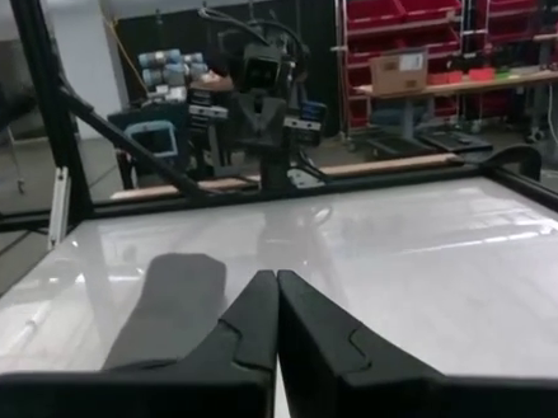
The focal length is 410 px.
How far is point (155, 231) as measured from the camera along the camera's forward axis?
65.4 cm

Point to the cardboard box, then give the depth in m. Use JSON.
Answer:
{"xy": [398, 70], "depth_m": 2.572}

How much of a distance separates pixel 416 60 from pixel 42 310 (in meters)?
2.565

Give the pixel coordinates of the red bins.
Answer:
[428,13]

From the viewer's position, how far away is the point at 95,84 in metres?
4.341

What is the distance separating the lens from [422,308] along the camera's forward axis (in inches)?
16.34

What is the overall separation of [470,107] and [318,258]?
397.3cm

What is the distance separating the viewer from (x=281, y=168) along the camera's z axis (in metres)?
0.732

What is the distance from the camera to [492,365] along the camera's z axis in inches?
13.34

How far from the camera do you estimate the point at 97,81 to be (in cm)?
433.7

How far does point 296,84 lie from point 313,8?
374.3 centimetres

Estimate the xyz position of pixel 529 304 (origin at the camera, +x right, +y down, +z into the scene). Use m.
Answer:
(0.234, 0.090, 0.407)

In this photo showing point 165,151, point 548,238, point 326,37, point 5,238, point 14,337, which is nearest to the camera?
point 14,337

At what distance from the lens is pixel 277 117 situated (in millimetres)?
536

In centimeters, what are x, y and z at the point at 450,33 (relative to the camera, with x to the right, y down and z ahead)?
(150.6, -155.4, 380.1)

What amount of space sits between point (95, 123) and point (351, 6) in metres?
3.687

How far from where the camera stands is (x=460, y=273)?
1.525 feet

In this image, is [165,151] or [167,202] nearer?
[167,202]

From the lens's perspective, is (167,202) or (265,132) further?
(167,202)
